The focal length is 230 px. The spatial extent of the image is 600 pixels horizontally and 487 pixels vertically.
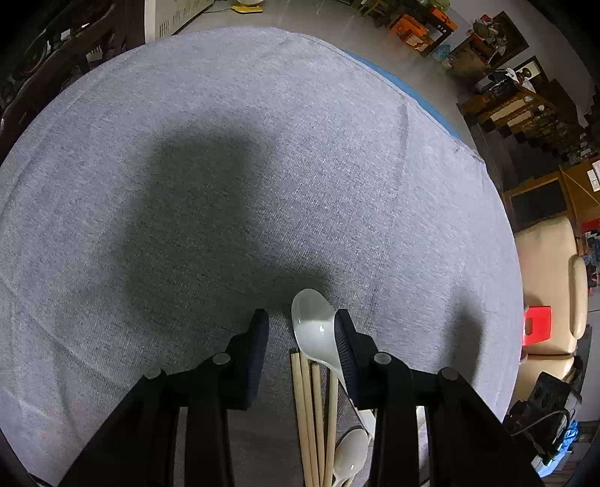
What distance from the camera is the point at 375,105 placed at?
0.621 ft

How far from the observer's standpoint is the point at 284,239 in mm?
130

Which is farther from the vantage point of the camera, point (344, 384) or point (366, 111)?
point (366, 111)

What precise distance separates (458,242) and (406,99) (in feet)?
0.616

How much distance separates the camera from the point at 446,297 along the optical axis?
0.572 ft

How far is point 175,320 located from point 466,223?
0.929ft

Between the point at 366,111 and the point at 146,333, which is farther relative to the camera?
the point at 366,111

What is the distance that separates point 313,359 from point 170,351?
0.254 ft

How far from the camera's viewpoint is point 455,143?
0.245 metres

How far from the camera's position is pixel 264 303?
0.120m

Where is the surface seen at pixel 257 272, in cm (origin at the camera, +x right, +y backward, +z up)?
(-2.2, -12.2, -0.8)

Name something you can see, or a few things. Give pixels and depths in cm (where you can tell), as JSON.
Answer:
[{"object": "white spoon", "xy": [313, 318], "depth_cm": 12.4}, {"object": "grey cloth", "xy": [188, 187], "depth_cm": 11.5}, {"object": "cream armchair", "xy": [551, 285]}]

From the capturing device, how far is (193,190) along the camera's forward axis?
116 mm

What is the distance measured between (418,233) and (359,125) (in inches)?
4.15

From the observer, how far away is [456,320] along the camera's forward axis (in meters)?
0.177

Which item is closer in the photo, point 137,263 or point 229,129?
point 137,263

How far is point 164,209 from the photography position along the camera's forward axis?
0.109 meters

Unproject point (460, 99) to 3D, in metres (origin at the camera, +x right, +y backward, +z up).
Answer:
(2.135, -1.926, 2.080)
